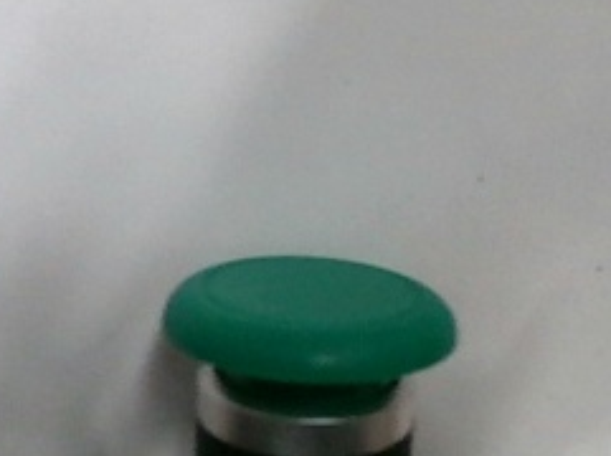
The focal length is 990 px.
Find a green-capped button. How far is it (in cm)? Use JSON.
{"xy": [292, 320], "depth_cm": 11.8}
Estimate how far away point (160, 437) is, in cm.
14.8
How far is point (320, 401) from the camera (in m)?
0.120
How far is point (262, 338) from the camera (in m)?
0.116
